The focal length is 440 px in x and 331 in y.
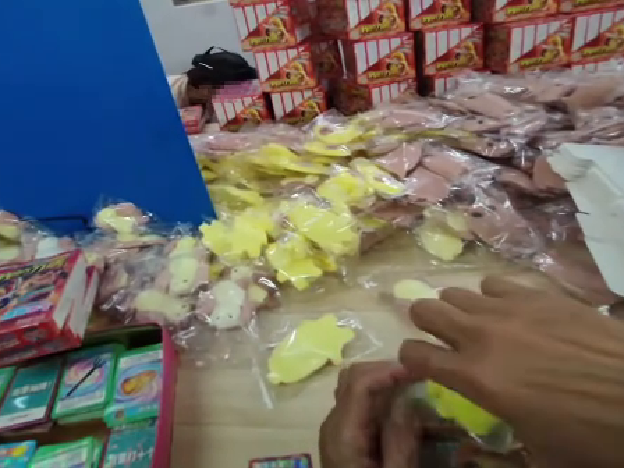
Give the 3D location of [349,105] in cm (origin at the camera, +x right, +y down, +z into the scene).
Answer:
(11.3, -50.0, 124.7)

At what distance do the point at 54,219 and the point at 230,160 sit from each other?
35.7cm

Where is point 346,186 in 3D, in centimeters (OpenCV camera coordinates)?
(5.1, -9.7, 68.7)

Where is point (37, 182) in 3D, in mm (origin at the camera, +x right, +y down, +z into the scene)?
(-487, -113, 731)

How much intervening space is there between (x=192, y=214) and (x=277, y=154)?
0.207 m

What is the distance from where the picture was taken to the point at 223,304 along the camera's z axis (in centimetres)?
62.8

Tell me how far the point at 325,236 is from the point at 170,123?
32.0cm

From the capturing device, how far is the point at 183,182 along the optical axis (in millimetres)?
711

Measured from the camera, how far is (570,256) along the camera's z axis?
669mm

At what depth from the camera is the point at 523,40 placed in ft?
3.288

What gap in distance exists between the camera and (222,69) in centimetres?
134.6

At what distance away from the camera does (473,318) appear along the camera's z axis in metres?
0.253

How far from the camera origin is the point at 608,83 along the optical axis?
78.9 centimetres

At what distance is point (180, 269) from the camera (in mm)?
656

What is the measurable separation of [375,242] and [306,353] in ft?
0.840

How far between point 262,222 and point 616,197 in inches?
19.00

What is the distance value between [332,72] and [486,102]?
70.3cm

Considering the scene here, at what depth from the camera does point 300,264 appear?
655 mm
